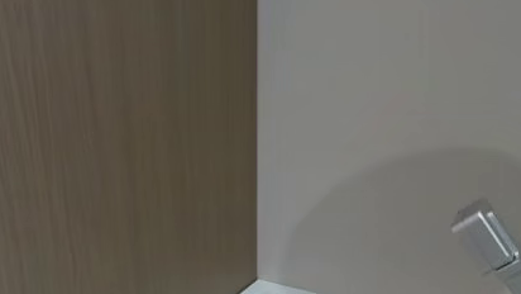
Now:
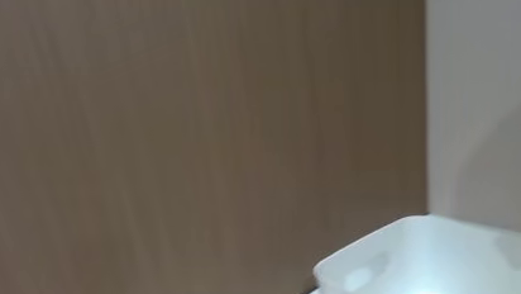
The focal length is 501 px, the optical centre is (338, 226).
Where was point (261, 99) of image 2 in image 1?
[65, 174]
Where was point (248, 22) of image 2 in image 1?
[51, 87]
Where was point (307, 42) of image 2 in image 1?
[125, 110]
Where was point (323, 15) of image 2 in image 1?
[144, 81]
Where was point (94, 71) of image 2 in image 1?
out of view
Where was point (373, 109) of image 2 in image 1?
[199, 178]
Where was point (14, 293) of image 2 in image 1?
out of view
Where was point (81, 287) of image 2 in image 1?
out of view
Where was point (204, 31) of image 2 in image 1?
out of view
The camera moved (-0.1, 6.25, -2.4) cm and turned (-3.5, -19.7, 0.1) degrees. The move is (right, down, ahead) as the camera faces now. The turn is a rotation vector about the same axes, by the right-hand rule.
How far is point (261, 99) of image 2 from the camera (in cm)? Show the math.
Match in image 1: (65, 174)
Lens distortion: small
Corrected for the turn = (65, 174) rotated by (3.5, 19.7, -0.1) degrees = (258, 150)
Shift in y = 150 - 99 = 51 px
Pixels from centre = 150 - 226 = -76 px
Depth = (focal length * move down - pixels from centre * move ahead) / shift = (501 * 6.25 - (-76) * (-2.4)) / 51 = (3131.25 - 182.4) / 51 = 2948.85 / 51 = 57.8 cm
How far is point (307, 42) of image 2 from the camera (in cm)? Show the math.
Match in image 1: (125, 110)
Lens distortion: small
Corrected for the turn = (125, 110) rotated by (3.5, 19.7, -0.1) degrees = (307, 88)
Shift in y = 88 - 42 = 46 px
Pixels from centre = 88 - 226 = -138 px
Depth = (focal length * move down - pixels from centre * move ahead) / shift = (501 * 6.25 - (-138) * (-2.4)) / 46 = (3131.25 - 331.2) / 46 = 2800.05 / 46 = 60.9 cm
